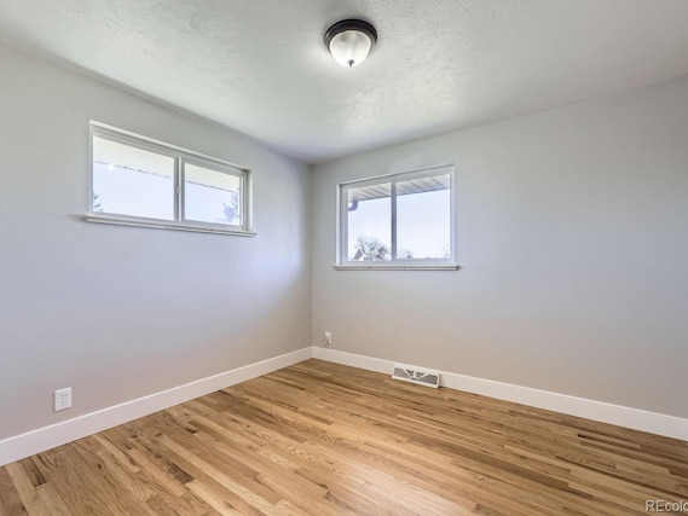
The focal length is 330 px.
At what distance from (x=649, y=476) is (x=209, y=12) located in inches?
128

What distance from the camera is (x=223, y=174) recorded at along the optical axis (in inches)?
121

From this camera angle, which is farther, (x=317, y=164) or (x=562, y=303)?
(x=317, y=164)

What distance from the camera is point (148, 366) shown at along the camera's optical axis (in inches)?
94.3

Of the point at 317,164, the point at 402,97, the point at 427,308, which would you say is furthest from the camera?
the point at 317,164

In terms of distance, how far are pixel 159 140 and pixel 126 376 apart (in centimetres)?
176

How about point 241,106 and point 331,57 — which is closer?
point 331,57

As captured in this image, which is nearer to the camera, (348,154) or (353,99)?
(353,99)

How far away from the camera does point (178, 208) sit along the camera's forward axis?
2.67 meters

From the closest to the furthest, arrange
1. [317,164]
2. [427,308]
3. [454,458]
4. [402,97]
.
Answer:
1. [454,458]
2. [402,97]
3. [427,308]
4. [317,164]

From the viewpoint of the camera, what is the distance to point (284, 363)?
3571mm

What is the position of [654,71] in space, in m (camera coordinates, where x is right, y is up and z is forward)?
(1.95, 1.17, 2.10)

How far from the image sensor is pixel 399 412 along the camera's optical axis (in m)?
2.48

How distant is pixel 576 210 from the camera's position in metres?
2.48

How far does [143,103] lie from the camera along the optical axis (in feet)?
7.83

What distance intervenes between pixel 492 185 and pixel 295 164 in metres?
2.13

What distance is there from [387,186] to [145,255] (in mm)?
2370

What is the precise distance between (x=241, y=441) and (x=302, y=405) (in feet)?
2.10

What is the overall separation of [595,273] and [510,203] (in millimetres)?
790

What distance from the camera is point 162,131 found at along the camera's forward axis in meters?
2.51

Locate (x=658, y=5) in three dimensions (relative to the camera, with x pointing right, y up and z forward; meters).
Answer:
(1.47, 1.19, 1.57)

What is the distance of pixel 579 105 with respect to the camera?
8.09 ft

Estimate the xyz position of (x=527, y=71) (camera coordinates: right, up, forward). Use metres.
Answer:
(1.15, 1.17, 2.08)
